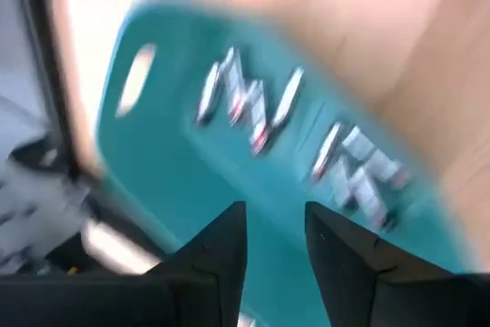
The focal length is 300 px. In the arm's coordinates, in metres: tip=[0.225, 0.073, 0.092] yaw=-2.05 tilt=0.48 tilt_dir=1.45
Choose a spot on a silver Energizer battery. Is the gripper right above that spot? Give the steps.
Silver Energizer battery: pixel (232, 62)
Going straight down, the gripper lands at: (336, 125)
Error right in the picture ≈ -0.073 m
Error up in the picture ≈ 0.035 m
Picture right, in the arm's axes = (cos(yaw), sin(yaw)) = (cos(-2.05), sin(-2.05)) = (-0.461, -0.887)
Picture up, in the arm's axes = (-sin(yaw), cos(yaw)) = (0.887, -0.461)
Move = error right × picture right + error up × picture up = -0.073 × (-0.461, -0.887) + 0.035 × (0.887, -0.461) = (0.065, 0.049) m
New position = tip + move = (0.225, 0.073) + (0.065, 0.049) = (0.290, 0.122) m
Length of the move = √(0.065² + 0.049²) = 0.081 m
Lined up (within 0.02 m)? 0.081 ≥ 0.02, so no
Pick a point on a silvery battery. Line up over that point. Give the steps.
Silvery battery: pixel (359, 146)
Going straight down, the gripper lands at: (336, 125)
Error right in the picture ≈ 0.016 m
Error up in the picture ≈ -0.012 m
Picture right, in the arm's axes = (cos(yaw), sin(yaw)) = (cos(-2.05), sin(-2.05)) = (-0.461, -0.887)
Picture up, in the arm's axes = (-sin(yaw), cos(yaw)) = (0.887, -0.461)
Move = error right × picture right + error up × picture up = 0.016 × (-0.461, -0.887) + (-0.012) × (0.887, -0.461) = (-0.018, -0.009) m
New position = tip + move = (0.225, 0.073) + (-0.018, -0.009) = (0.207, 0.064) m
Length of the move = √((-0.018)² + (-0.009)²) = 0.02012 m
Lined up before the move (within 0.02 m)? 0.02012 ≥ 0.02, so no
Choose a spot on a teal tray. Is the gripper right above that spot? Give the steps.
Teal tray: pixel (184, 168)
Going straight down, the gripper lands at: (336, 125)
Error right in the picture ≈ -0.108 m
Error up in the picture ≈ -0.045 m
Picture right, in the arm's axes = (cos(yaw), sin(yaw)) = (cos(-2.05), sin(-2.05)) = (-0.461, -0.887)
Picture up, in the arm's axes = (-sin(yaw), cos(yaw)) = (0.887, -0.461)
Move = error right × picture right + error up × picture up = -0.108 × (-0.461, -0.887) + (-0.045) × (0.887, -0.461) = (0.010, 0.117) m
New position = tip + move = (0.225, 0.073) + (0.010, 0.117) = (0.235, 0.190) m
Length of the move = √(0.010² + 0.117²) = 0.117 m
Lined up (within 0.02 m)? 0.117 ≥ 0.02, so no
